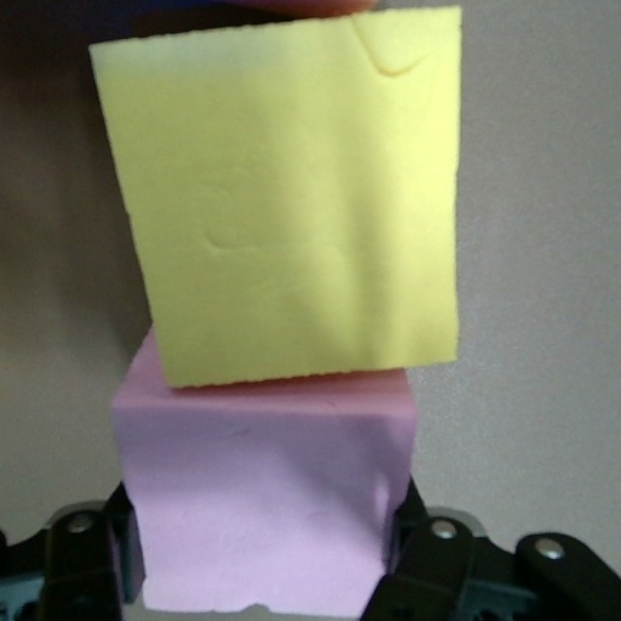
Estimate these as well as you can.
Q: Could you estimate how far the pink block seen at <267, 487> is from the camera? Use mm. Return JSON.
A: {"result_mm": 117}
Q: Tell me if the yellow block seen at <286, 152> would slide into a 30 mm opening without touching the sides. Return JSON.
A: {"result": false}
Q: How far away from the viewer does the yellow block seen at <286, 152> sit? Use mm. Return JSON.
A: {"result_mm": 93}
